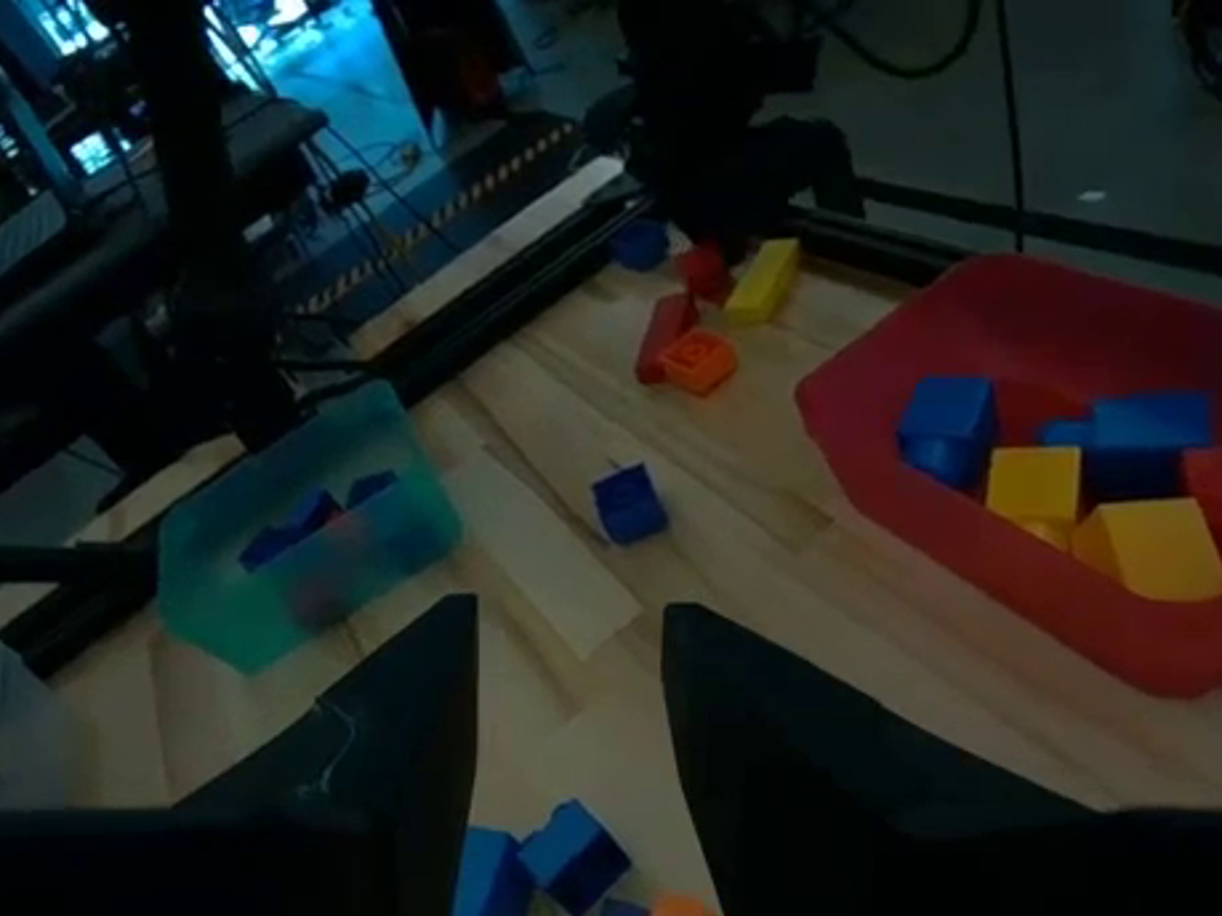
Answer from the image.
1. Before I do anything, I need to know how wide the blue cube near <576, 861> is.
1.4 inches
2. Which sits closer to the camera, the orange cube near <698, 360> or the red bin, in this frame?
the red bin
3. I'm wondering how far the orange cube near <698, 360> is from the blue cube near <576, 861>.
12.1 inches
